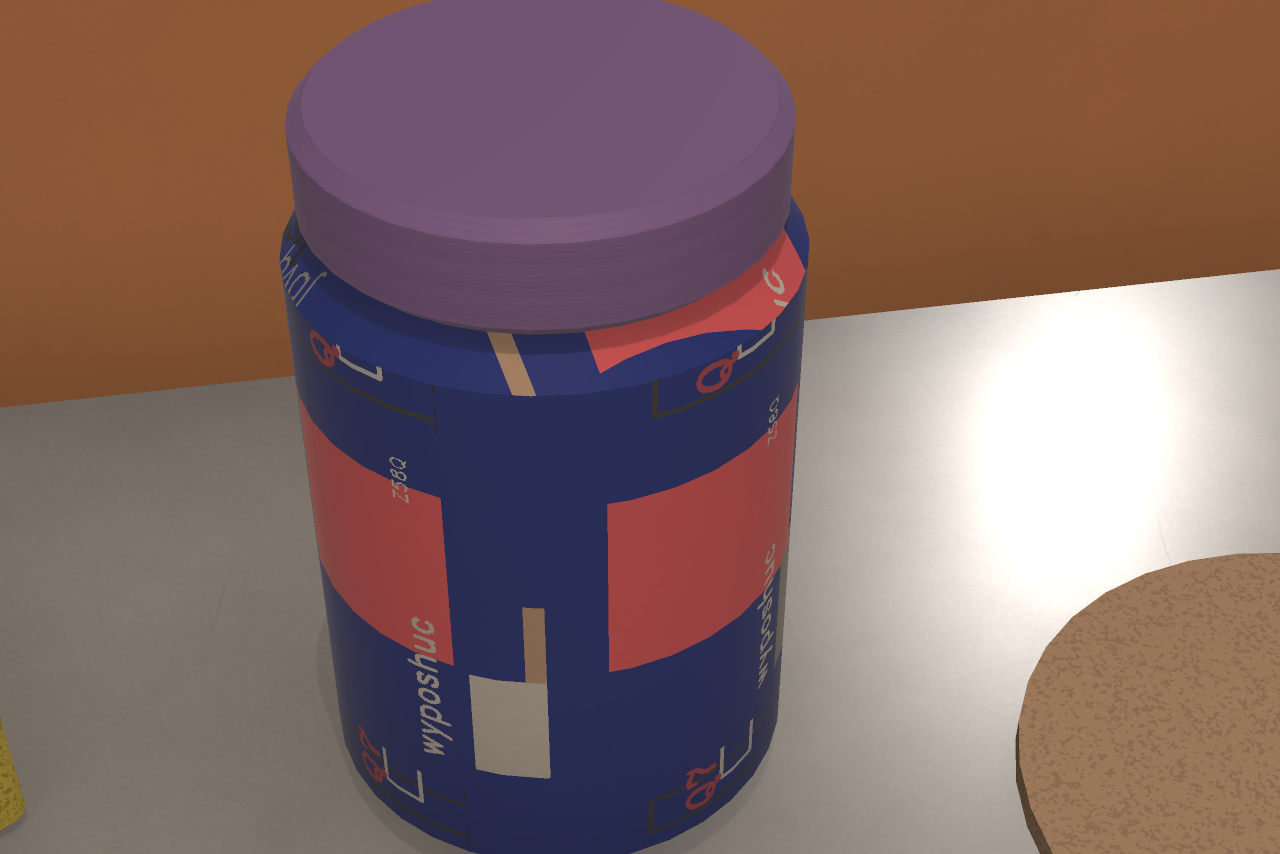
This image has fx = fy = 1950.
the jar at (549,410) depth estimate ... 21 cm
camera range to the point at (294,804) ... 28 cm
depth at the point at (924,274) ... 37 cm
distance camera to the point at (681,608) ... 24 cm
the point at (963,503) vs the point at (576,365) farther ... The point at (963,503)
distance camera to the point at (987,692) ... 30 cm
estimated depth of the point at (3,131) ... 32 cm
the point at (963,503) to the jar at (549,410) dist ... 13 cm
